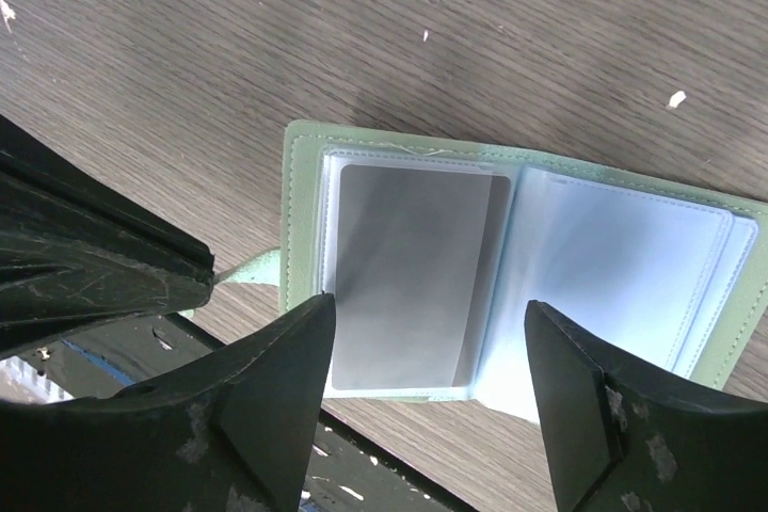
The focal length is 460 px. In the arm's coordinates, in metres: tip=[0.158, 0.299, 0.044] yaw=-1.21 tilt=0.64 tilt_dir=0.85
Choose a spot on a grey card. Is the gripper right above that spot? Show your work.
Grey card: pixel (412, 277)
Where the gripper would land: (435, 298)
Offset right in the image ≈ -0.007 m
Offset up in the image ≈ 0.008 m
Image right, in the arm's axes = (cos(yaw), sin(yaw)) = (cos(-1.21), sin(-1.21)) = (0.353, -0.936)
Image up, in the arm's axes = (-sin(yaw), cos(yaw)) = (0.936, 0.353)
Move = offset right * image right + offset up * image up = -0.007 * (0.353, -0.936) + 0.008 * (0.936, 0.353) = (0.005, 0.009) m
Goal = tip + move = (0.158, 0.299) + (0.005, 0.009) = (0.163, 0.308) m
Length of the move = sqrt(0.005^2 + 0.009^2) = 0.010 m
Lined up (within 0.02 m)? 0.010 < 0.02, so yes
